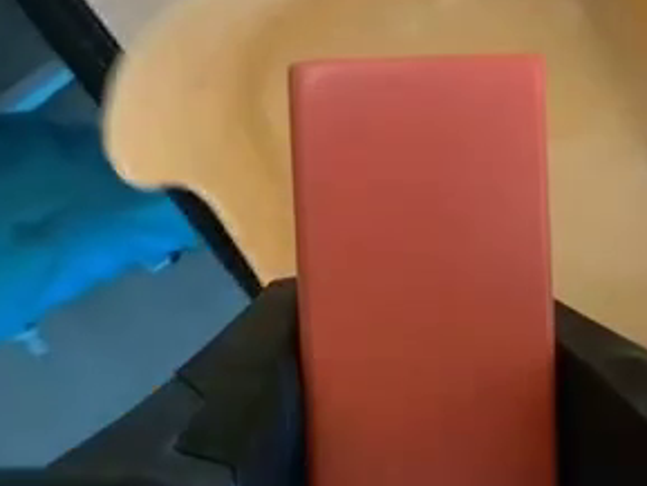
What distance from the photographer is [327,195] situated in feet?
0.275

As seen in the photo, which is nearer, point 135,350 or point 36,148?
point 36,148

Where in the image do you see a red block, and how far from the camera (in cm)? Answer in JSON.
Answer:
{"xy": [424, 312], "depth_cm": 8.4}

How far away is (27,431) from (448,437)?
1.210 m

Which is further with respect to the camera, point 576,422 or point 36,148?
point 36,148

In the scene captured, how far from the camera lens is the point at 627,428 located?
0.235 feet

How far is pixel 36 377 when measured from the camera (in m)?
1.124

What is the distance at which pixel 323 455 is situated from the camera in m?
0.086

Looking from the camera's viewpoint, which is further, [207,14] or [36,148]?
[36,148]

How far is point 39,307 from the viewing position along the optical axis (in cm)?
54.6

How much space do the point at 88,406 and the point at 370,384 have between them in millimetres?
1122

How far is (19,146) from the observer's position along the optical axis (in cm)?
52.3

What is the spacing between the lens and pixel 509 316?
0.084 meters

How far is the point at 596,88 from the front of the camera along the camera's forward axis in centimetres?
21.4

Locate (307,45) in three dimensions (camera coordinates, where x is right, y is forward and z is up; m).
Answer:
(-0.005, 0.227, 0.063)

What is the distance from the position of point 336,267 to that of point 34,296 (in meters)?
0.500

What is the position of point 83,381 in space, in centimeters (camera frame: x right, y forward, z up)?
(-35.8, 110.9, -20.6)
